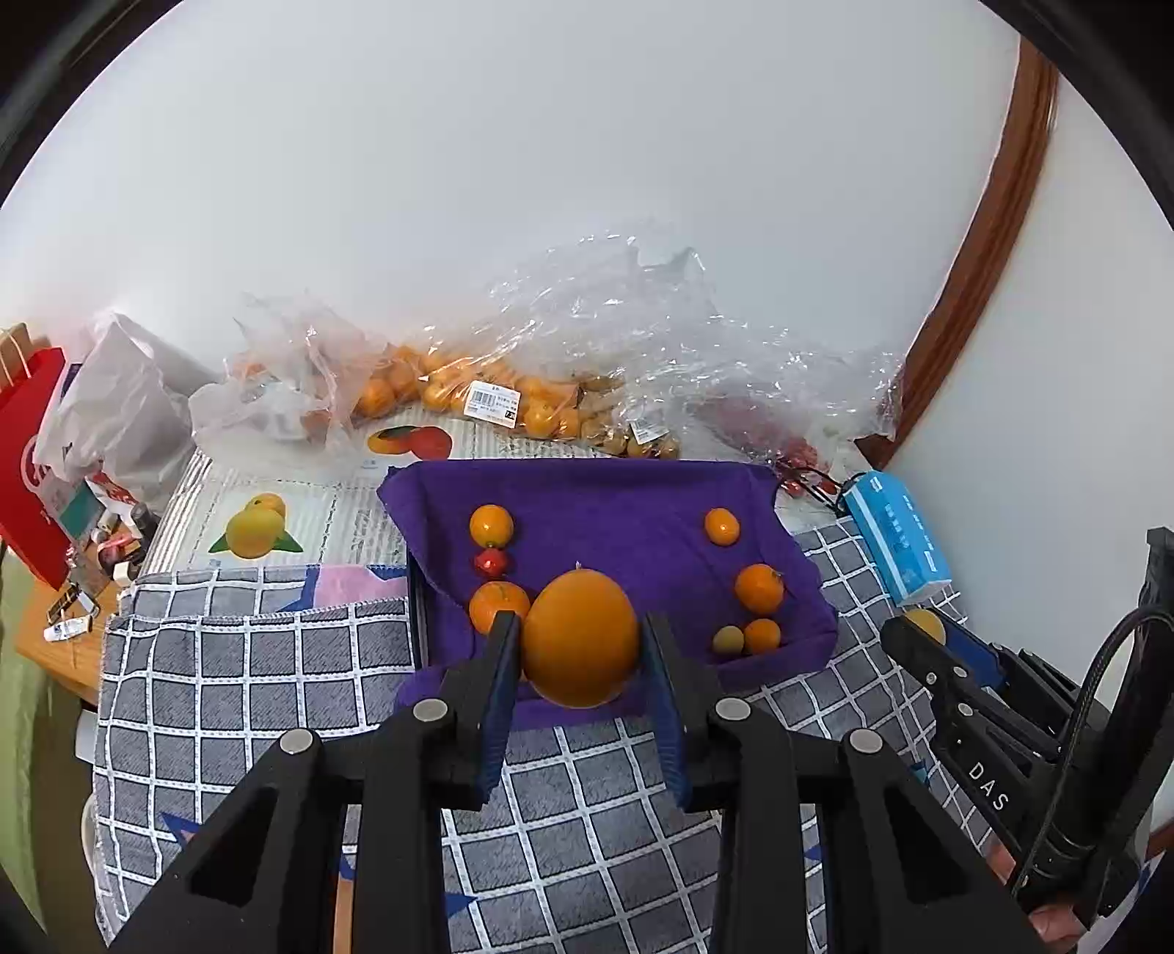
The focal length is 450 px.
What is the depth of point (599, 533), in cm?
38.9
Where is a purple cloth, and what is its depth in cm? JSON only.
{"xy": [629, 521], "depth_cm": 40.7}
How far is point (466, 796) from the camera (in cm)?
6.4
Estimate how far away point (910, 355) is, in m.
0.57
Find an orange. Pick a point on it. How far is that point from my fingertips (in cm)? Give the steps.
Where the fingertips would meet: pixel (579, 628), depth ≈ 13.1 cm
Orange: pixel (580, 634), depth ≈ 10.5 cm
Ahead = object depth - fingertip depth = 10.5 - 13.1 = -2.6 cm
Right of the fingertips ≈ 0.0 cm
Down from the fingertips ≈ -0.5 cm
Distance = √(ahead² + right² + down²) = √((-2.6)² + 0.0² + (-0.5)²) = 2.6 cm
